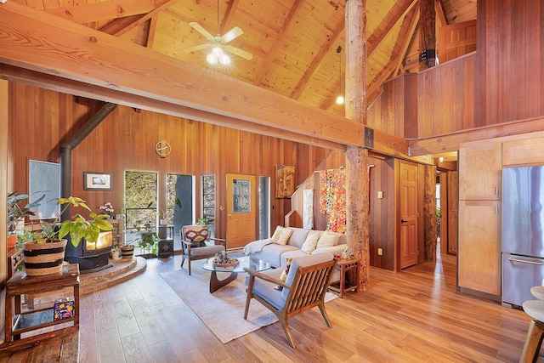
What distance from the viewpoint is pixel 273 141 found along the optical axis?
8164mm

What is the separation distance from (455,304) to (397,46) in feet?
22.1

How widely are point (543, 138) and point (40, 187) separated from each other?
7953 millimetres

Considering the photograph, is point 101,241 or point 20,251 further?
point 101,241

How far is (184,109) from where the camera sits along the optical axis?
229cm

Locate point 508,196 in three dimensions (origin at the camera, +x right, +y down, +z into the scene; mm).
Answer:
(3112, 201, 3328)

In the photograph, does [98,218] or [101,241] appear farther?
[101,241]

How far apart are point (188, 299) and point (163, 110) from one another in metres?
2.58

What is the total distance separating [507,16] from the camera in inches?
148

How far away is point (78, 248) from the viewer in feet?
13.5

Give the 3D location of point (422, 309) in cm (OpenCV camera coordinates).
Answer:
(193, 164, 324)

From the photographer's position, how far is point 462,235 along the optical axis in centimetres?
383

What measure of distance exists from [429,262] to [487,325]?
2.90 m

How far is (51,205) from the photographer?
4.94m

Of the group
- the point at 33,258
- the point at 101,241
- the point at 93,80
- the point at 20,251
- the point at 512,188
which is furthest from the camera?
the point at 101,241

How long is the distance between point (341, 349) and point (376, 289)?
1.81 metres

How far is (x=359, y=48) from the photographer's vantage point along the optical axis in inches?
148

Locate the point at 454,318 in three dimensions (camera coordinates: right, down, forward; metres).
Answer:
(2.18, 1.63, 3.02)

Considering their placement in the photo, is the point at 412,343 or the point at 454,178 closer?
the point at 412,343

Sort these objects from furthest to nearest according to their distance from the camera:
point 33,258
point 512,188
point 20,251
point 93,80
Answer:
point 512,188 → point 20,251 → point 33,258 → point 93,80

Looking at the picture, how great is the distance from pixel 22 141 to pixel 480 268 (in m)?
7.68

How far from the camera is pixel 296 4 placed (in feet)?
17.8

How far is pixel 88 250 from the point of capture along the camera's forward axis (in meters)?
4.18
